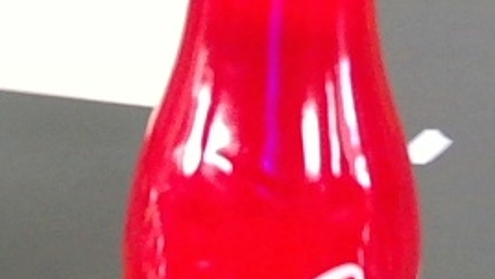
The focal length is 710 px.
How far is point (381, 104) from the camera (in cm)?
11.2
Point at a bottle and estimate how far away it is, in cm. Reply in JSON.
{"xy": [272, 235], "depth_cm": 10.3}
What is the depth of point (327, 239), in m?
0.104
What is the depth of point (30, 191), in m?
0.606
